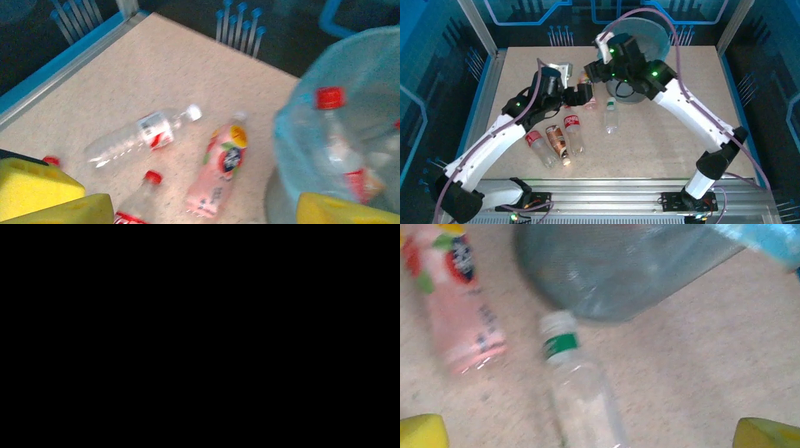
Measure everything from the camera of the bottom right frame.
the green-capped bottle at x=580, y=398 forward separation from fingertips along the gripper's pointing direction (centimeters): 18.6
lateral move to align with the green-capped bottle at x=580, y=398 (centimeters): 0.9 left
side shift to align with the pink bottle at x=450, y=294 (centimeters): 13.1 left
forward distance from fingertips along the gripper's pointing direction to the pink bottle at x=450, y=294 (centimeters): 21.8
